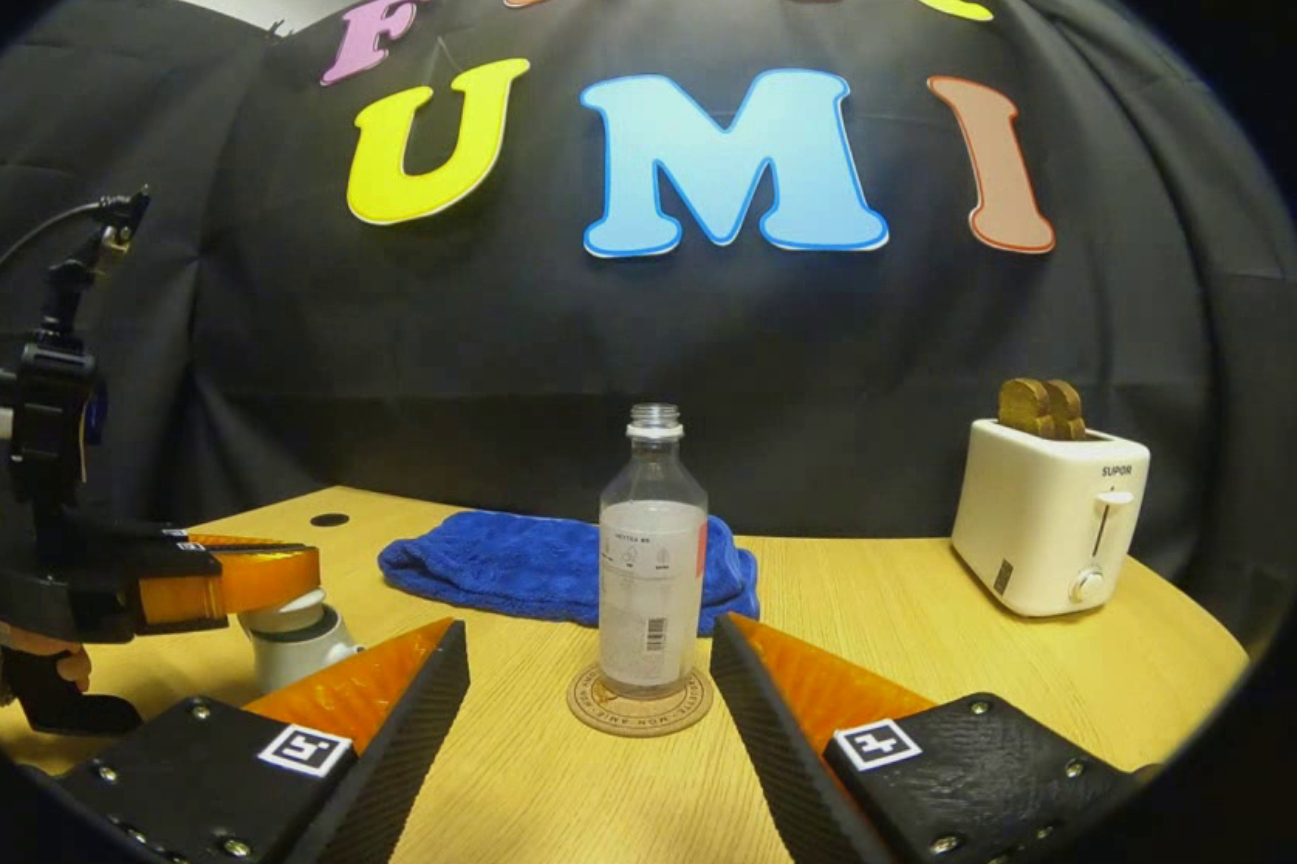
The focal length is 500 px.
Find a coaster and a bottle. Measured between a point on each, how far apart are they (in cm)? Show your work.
Coaster: at (619, 716), depth ~ 24.9 cm
Bottle: at (653, 499), depth ~ 24.8 cm
Difference in the image plane ~ 15.8 cm
Depth difference = 24.9 - 24.8 = 0.1 cm
Distance = sqrt(difference in the image plane**2 + depth difference**2) = sqrt(15.8**2 + 0.1**2) = 15.8 cm
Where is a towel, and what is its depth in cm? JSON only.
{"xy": [509, 564], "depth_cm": 43.4}
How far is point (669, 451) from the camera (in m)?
0.259
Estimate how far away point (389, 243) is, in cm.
68.0
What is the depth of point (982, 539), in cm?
35.7
